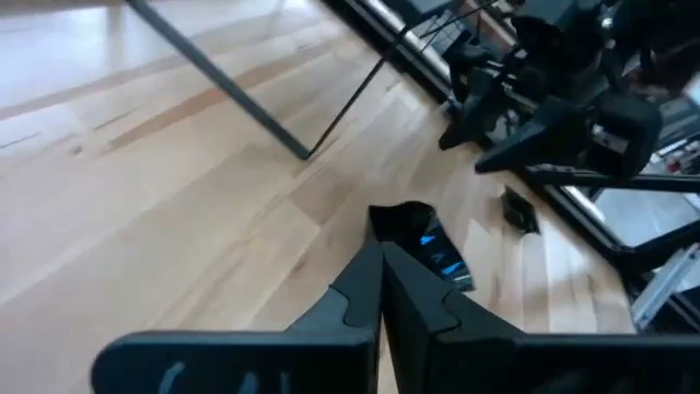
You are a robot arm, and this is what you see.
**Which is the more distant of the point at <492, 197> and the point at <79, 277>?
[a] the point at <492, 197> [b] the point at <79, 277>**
a

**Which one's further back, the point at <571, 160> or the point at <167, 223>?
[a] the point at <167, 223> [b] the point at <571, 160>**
b

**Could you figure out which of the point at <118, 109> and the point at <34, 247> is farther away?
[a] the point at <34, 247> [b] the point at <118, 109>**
b

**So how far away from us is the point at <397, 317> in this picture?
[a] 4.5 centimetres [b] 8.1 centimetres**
b

